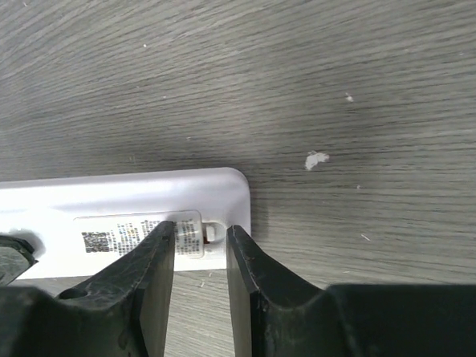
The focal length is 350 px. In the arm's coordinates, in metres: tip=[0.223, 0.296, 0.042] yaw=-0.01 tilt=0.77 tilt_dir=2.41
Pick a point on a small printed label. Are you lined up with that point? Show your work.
Small printed label: at (113, 234)
Spot straight below the gripper: (199, 232)
Offset right in the image ≈ -0.033 m
Offset up in the image ≈ -0.002 m
Image right, in the arm's axes = (cos(yaw), sin(yaw)) = (cos(-0.01), sin(-0.01)) = (1.000, -0.010)
Image up, in the arm's axes = (-sin(yaw), cos(yaw)) = (0.010, 1.000)
Move = offset right × image right + offset up × image up = -0.033 × (1.000, -0.010) + (-0.002) × (0.010, 1.000) = (-0.033, -0.002) m
New position = tip + move = (0.223, 0.296) + (-0.033, -0.002) = (0.190, 0.294) m
Distance to move = √((-0.033)² + (-0.002)²) = 0.033 m
Lined up (within 0.02 m)? 0.033 ≥ 0.02, so no
